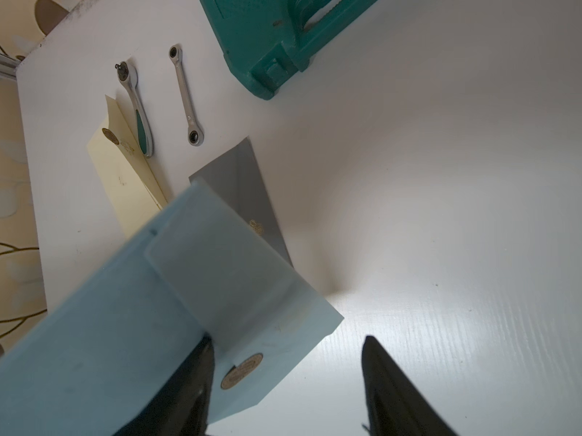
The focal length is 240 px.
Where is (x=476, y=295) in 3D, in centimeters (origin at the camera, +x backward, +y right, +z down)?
(-22.1, 16.3, 6.3)

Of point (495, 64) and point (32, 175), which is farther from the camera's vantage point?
point (32, 175)

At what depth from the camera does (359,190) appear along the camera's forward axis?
25.7 cm

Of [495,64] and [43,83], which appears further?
[43,83]

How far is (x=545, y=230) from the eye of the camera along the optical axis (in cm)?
20.1

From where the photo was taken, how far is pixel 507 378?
215 millimetres

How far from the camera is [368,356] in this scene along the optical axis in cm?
9.4

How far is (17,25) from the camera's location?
479mm

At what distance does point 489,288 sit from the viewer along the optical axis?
0.217 metres

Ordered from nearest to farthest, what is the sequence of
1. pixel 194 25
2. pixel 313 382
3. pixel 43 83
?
pixel 313 382 → pixel 194 25 → pixel 43 83

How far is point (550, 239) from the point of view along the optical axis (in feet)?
0.658

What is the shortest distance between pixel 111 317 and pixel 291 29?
0.254m

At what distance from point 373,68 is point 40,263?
0.797m

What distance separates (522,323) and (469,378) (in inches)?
2.50

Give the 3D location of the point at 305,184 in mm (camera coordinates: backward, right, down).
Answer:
(-280, 17, -36)

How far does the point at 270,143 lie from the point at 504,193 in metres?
0.232

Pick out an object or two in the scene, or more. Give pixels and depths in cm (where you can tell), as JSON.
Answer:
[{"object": "round gold seal", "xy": [242, 371]}, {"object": "grey envelope", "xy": [243, 181], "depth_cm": 31.2}]

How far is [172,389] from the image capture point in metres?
0.070
